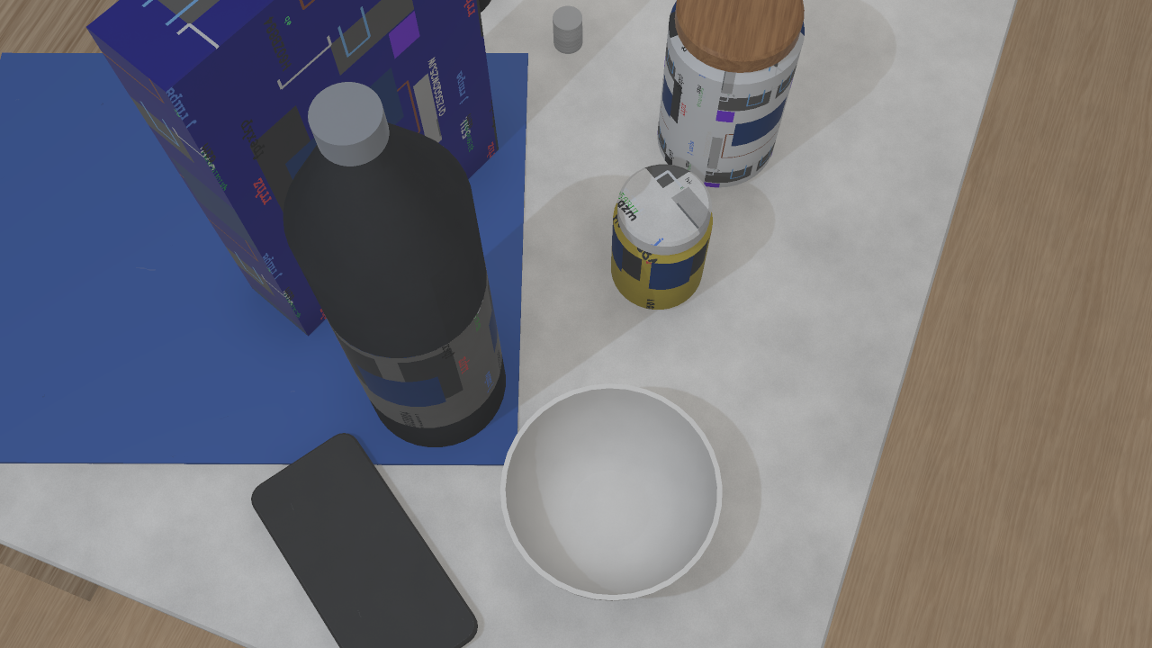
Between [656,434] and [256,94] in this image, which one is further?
[656,434]

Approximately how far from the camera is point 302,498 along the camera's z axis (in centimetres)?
70.8

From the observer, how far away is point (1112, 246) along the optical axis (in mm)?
1816

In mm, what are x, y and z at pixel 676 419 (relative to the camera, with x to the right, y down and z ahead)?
(60, 57, 690)

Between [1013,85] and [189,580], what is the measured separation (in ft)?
5.478

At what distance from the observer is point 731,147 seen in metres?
0.748

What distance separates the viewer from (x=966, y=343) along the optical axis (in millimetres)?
1754

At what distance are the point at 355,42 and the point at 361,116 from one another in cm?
15.0

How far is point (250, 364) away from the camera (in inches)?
29.60

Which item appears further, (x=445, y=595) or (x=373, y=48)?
(x=445, y=595)

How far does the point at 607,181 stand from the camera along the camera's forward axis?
31.74 inches

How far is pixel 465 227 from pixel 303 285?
0.221 meters

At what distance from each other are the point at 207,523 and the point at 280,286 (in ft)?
0.515

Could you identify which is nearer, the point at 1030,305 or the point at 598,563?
the point at 598,563

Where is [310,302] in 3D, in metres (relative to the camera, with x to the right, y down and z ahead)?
(-0.169, -0.013, 0.732)

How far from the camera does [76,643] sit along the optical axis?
1590mm

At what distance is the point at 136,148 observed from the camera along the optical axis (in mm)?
817
